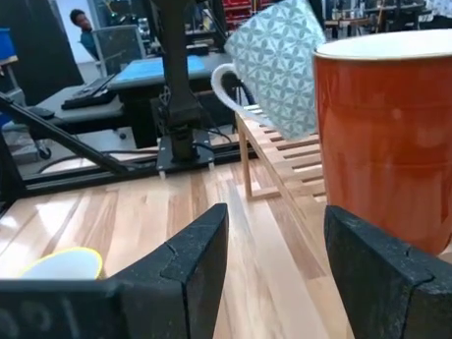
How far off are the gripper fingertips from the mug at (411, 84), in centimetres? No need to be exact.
9 cm

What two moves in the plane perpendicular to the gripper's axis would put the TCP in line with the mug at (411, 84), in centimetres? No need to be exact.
6 cm right; 4 cm up

